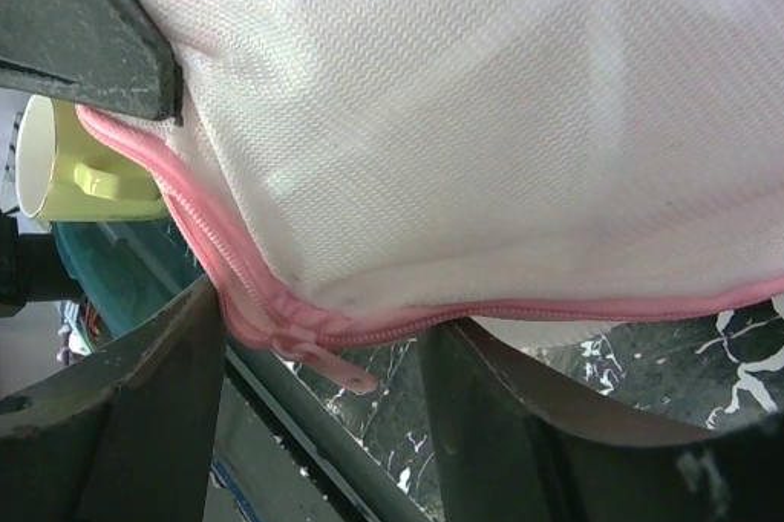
A card covers exactly one half of the image, right or left. Which half must it be if the yellow-green mug located at [69, 179] is showing?
Right.
Going by the picture, should the yellow-green mug located at [69, 179] be shifted left or right to make it more off-centre?
Left.
